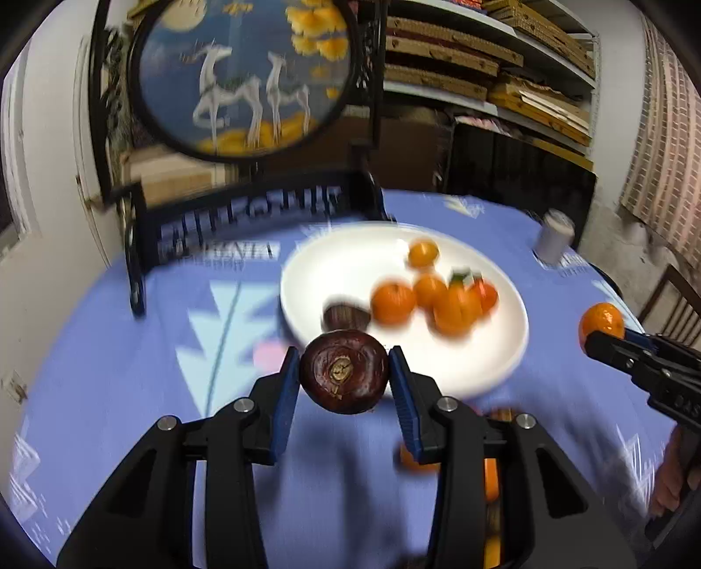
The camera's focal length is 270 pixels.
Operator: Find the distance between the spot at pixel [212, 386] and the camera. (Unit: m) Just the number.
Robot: 0.189
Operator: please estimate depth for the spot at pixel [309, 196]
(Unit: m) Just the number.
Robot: 0.388
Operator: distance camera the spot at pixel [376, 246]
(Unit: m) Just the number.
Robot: 0.348
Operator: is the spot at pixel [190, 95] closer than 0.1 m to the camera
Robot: no
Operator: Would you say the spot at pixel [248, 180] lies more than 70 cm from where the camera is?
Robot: no
